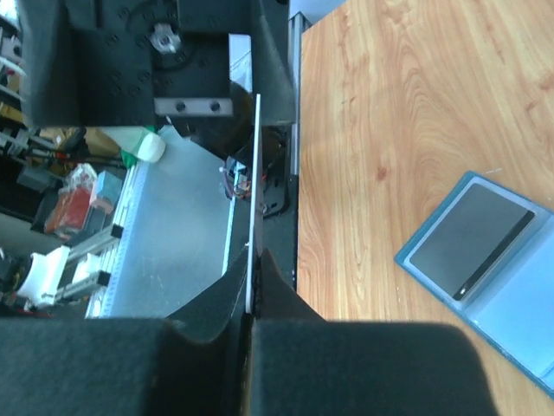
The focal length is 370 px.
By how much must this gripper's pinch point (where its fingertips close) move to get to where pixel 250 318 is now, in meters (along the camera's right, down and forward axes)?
(0.002, 0.005, -0.069)

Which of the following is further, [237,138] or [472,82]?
[237,138]

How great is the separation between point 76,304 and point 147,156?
0.40m

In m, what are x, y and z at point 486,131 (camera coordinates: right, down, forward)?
(0.189, -0.069, 0.336)

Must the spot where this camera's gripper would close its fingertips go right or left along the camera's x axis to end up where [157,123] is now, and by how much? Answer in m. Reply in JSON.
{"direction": "left", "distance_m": 0.060}

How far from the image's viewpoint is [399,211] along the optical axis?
0.36m

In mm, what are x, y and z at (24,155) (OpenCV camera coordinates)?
(-2944, -611, 4262)

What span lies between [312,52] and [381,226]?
0.35 m

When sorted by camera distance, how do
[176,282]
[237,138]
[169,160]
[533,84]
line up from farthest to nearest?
1. [169,160]
2. [176,282]
3. [237,138]
4. [533,84]

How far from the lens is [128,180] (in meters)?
0.94

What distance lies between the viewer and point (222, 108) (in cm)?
22.0

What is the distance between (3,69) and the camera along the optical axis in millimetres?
623

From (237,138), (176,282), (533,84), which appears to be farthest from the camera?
(176,282)

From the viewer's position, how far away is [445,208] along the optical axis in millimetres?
324

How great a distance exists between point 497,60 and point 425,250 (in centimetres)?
20.2

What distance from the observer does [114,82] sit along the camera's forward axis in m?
0.20

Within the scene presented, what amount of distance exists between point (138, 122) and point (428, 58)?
350 millimetres

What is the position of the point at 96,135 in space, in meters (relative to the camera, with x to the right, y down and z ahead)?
(-1.663, -0.666, 3.388)

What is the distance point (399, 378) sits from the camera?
0.03 meters

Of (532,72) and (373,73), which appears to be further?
(373,73)

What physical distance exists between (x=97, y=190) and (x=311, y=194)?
10.936 ft

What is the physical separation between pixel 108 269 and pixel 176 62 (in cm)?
68.7

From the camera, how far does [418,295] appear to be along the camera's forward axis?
12.53 inches

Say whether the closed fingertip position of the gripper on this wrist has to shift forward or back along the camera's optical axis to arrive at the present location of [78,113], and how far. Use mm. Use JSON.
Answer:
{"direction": "forward", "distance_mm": 41}

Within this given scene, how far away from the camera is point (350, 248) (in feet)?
1.27

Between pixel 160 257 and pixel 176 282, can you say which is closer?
pixel 176 282

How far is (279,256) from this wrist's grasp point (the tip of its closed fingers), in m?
0.31
